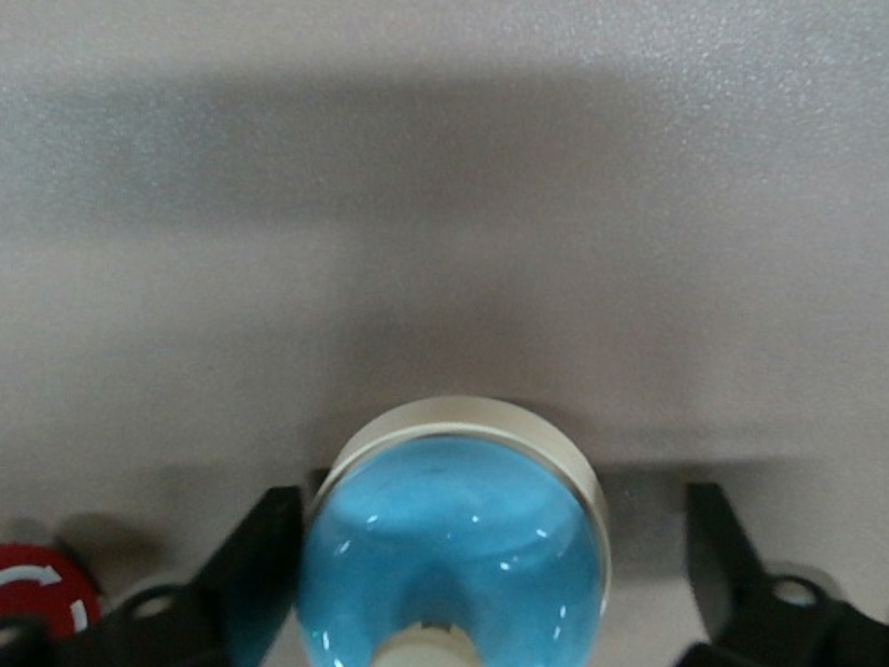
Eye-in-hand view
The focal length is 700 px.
Aligning with the red push button. Lateral correction? Vertical correction? Report lengths in meters. No need to be exact. Answer: left by 0.10 m; down by 0.00 m
distance from camera to the red push button? Report lengths in meters. No need to be exact. Answer: about 0.14 m
